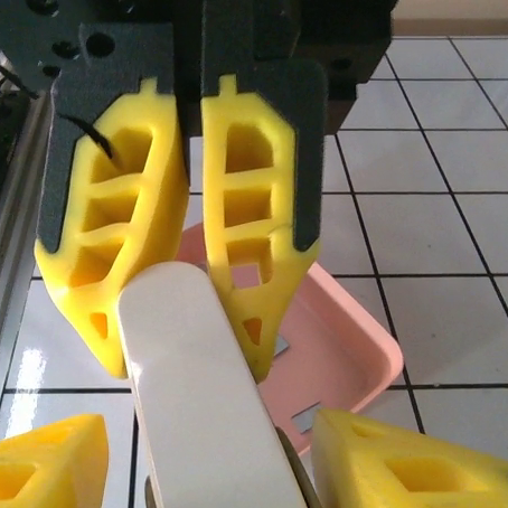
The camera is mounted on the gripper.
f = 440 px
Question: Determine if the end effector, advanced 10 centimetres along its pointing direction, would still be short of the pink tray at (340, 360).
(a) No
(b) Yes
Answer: (b) Yes

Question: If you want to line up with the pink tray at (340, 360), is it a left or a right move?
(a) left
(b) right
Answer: (b) right

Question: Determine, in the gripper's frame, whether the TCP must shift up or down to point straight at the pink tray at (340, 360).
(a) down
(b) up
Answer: (a) down

